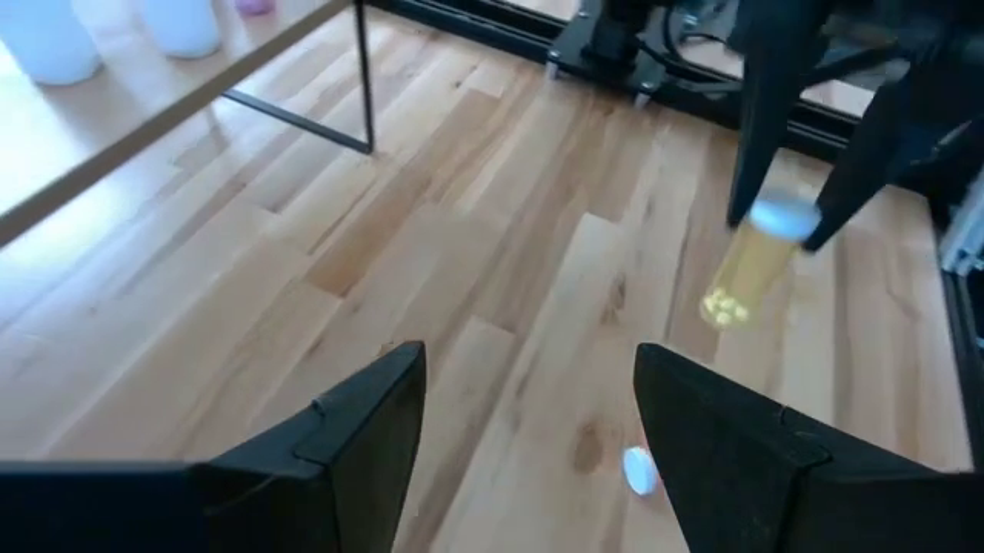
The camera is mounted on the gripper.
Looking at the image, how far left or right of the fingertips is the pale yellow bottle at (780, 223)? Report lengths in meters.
0.111 meters right
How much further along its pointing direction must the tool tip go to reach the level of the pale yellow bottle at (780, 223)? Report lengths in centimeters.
11.0 centimeters
